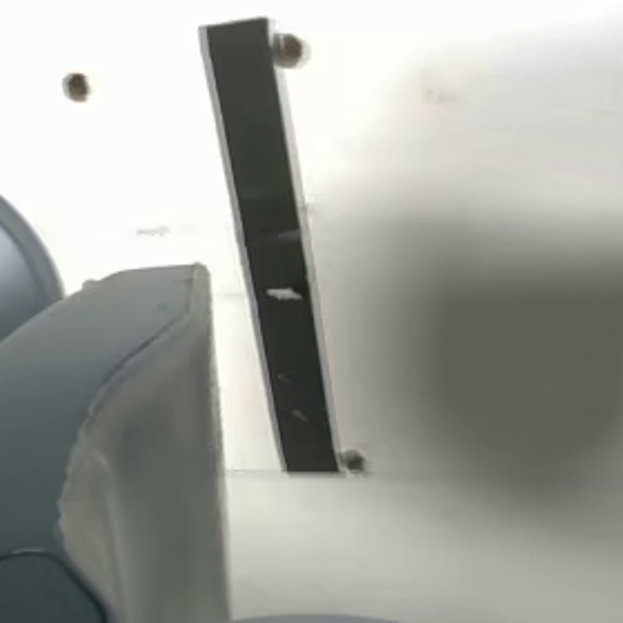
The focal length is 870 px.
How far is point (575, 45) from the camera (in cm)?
21.7
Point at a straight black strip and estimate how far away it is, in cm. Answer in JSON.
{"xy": [248, 99], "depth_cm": 24.5}
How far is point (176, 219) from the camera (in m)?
0.268
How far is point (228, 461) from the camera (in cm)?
30.9
